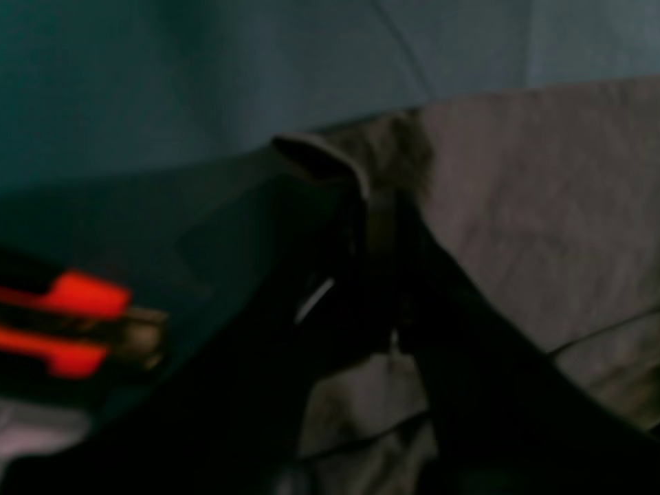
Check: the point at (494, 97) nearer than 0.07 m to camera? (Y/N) N
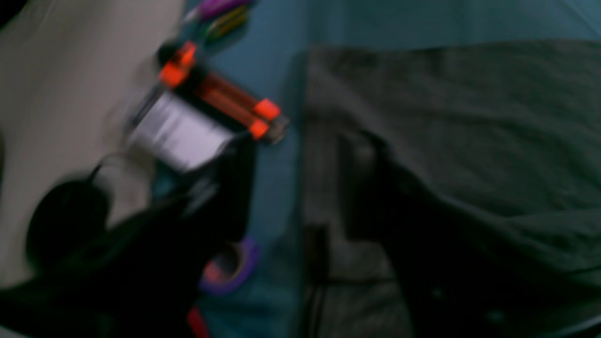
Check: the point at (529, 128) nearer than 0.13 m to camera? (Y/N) N
